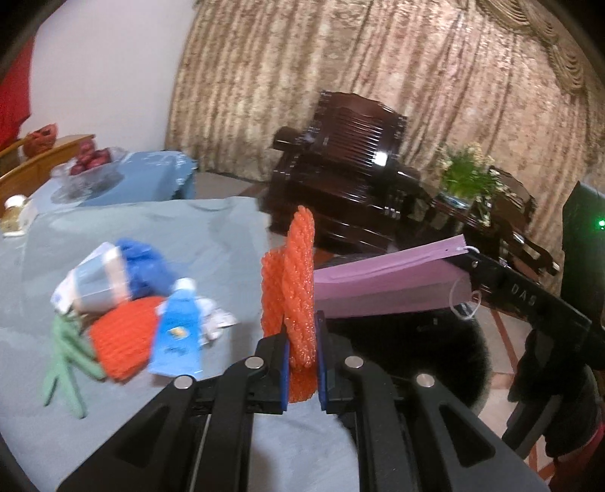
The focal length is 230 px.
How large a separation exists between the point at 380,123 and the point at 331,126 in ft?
1.260

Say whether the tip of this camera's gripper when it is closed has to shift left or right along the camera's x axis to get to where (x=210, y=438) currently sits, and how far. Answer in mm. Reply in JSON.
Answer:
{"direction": "left", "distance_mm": 23}

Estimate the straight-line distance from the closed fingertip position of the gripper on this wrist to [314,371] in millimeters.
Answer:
39

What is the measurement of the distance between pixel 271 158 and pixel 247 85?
29.81 inches

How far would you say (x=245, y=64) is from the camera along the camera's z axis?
4.889 feet

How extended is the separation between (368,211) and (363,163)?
60.6 centimetres

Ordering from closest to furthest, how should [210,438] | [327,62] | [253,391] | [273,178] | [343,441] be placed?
1. [210,438]
2. [253,391]
3. [343,441]
4. [273,178]
5. [327,62]

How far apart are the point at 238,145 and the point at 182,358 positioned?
84.77 inches

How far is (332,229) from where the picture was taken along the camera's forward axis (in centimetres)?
129.1

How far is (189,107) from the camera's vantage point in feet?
5.735

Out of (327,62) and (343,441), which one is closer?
(343,441)

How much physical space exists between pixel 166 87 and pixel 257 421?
8.632 feet

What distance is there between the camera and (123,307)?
193 millimetres

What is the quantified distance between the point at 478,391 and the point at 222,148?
2367 mm

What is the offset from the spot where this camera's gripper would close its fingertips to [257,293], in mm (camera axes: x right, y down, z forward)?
(-58, 11, 165)

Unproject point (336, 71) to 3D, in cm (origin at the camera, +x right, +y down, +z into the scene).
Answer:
(27.4, -149.2, 140.0)

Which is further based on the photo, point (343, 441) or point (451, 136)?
point (451, 136)

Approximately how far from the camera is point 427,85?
4.273 feet

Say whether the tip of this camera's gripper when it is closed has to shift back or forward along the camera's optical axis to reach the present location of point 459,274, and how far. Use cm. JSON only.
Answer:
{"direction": "forward", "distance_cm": 3.9}

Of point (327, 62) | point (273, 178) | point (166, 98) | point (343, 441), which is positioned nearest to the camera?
point (343, 441)

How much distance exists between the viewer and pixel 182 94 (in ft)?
5.487

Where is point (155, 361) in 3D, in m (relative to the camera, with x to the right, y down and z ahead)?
(-0.127, 0.090, 0.157)

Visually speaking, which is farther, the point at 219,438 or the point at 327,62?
the point at 327,62

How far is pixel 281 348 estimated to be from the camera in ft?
0.293

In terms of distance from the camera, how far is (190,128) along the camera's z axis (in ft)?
6.114

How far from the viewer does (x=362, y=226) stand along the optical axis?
125.5 centimetres

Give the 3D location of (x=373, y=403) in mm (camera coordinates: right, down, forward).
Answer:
(21, 44, 57)
